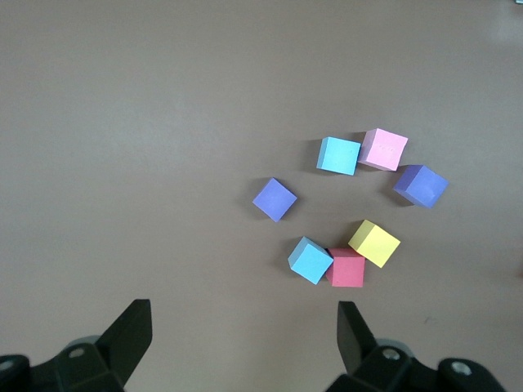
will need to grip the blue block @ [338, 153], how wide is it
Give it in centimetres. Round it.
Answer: That'd be about 7 centimetres.
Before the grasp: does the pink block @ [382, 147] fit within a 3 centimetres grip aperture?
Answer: No
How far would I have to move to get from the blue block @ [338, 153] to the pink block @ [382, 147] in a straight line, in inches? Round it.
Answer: Estimated: 3 inches.
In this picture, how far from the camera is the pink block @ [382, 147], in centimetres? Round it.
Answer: Roughly 58 centimetres.
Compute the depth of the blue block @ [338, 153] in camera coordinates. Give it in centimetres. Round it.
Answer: The blue block @ [338, 153] sits about 58 centimetres away.
